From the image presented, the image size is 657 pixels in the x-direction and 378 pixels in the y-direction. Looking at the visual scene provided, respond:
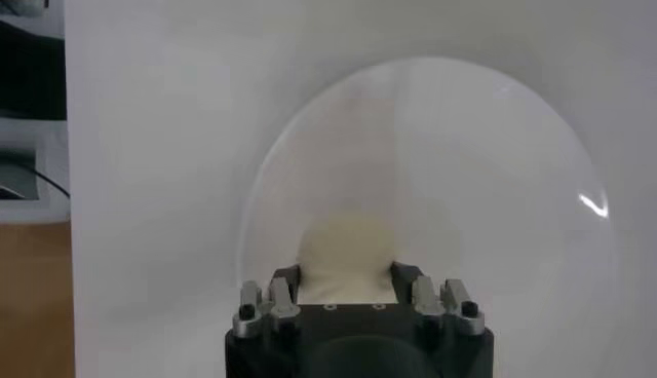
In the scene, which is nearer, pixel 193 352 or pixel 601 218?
pixel 193 352

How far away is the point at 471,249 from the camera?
28.6cm

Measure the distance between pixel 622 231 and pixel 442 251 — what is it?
18.0 cm

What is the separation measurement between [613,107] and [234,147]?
34.7cm

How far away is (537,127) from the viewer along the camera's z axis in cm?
28.1

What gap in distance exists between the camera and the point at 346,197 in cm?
26.9

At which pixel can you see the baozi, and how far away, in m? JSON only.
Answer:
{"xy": [343, 251], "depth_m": 0.234}

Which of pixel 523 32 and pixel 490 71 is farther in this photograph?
pixel 523 32

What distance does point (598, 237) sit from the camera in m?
0.29

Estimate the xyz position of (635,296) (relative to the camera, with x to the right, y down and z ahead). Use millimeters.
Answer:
(282, 94, 310)

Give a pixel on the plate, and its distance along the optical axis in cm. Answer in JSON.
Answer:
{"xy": [493, 185], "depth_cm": 28.8}

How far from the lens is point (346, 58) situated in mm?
280

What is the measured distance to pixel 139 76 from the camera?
256 millimetres

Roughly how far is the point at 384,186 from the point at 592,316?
0.22 m

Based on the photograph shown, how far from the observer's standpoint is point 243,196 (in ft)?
0.86

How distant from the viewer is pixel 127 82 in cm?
25.4

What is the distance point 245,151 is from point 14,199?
0.74 metres

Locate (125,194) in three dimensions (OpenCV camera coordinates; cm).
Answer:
(-15.3, 0.0, 25.1)

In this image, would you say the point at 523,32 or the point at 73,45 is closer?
the point at 73,45
